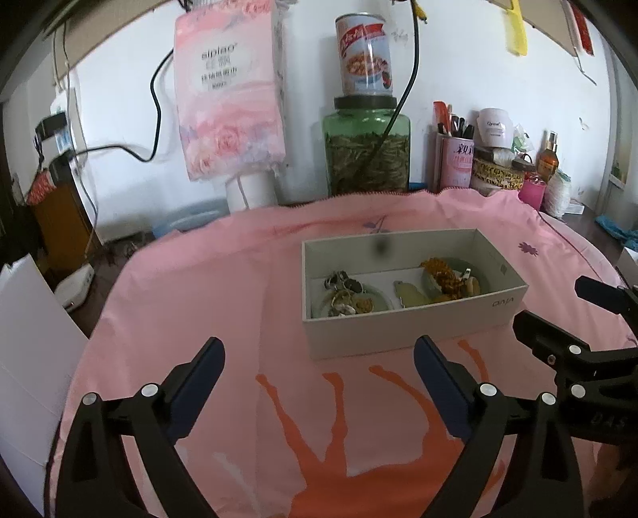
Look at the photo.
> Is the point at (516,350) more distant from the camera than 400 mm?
No.
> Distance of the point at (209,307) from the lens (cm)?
It's about 22.9 cm away.
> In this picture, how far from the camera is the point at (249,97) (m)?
0.219 m, roughly.
